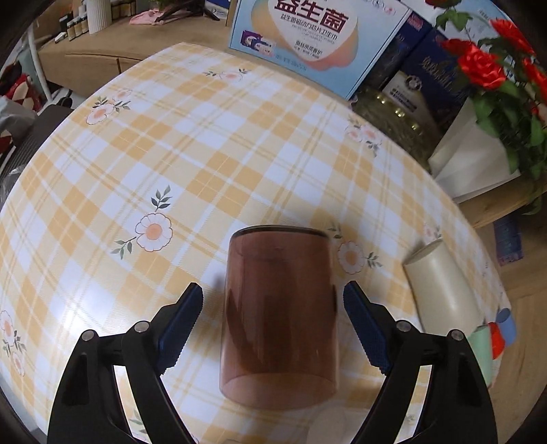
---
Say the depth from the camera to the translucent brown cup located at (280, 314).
I'd say 83 mm.
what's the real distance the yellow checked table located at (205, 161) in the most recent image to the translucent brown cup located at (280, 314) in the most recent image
Approximately 144 mm.
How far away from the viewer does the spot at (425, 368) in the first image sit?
The camera is 163 mm from the spot at (425, 368) in the first image.
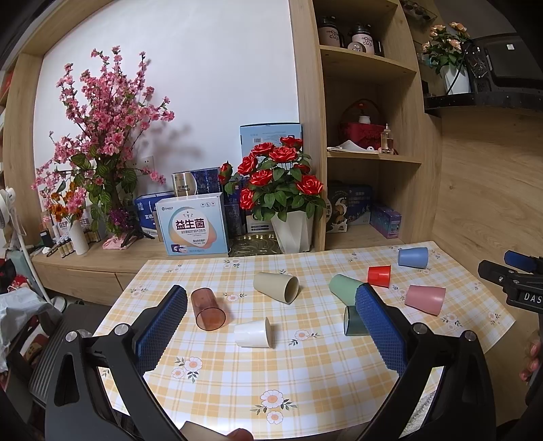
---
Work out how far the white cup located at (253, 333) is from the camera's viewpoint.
It's roughly 361 mm from the lens.
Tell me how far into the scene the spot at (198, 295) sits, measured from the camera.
The camera is 453 mm from the spot at (198, 295).
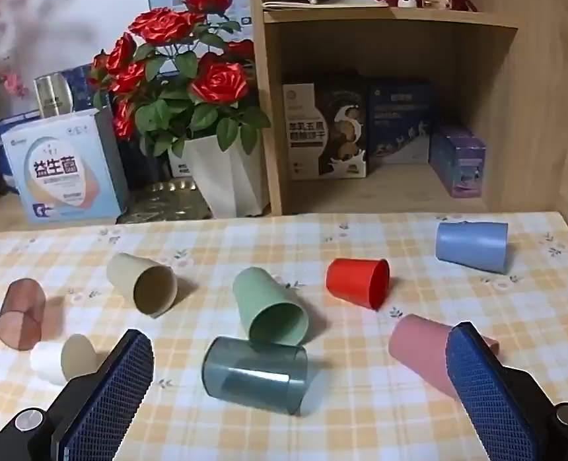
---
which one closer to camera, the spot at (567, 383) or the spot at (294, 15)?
the spot at (567, 383)
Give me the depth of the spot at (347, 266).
I'd say 507 mm.
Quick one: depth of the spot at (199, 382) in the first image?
Roughly 113 mm.
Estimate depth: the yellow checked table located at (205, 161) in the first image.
Roughly 172 mm.
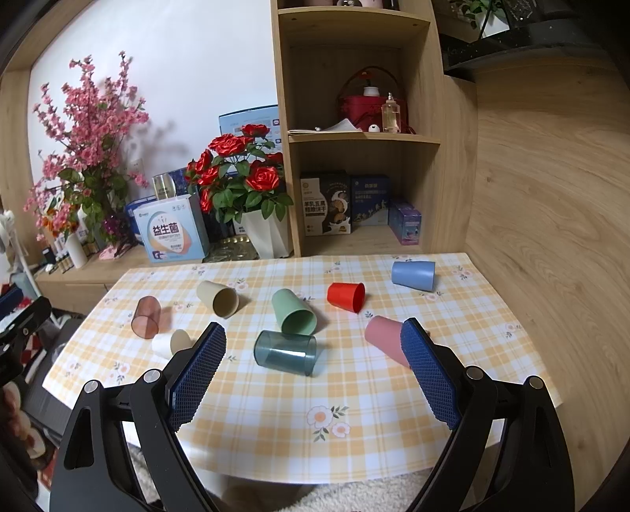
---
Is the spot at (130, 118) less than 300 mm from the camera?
no
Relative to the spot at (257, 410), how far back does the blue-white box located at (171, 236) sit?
I'd say 467 mm.
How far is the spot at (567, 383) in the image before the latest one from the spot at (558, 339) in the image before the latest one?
Approximately 72 mm.
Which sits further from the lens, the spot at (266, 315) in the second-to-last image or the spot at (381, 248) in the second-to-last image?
The spot at (381, 248) in the second-to-last image is the farther one.
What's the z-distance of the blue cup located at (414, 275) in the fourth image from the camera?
Looks like 539 mm.
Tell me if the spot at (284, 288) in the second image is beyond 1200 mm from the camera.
no
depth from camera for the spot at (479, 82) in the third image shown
It's about 716 mm away.
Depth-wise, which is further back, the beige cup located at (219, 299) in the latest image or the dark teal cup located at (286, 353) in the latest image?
Probably the beige cup.
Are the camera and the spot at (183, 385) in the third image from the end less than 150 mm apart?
no
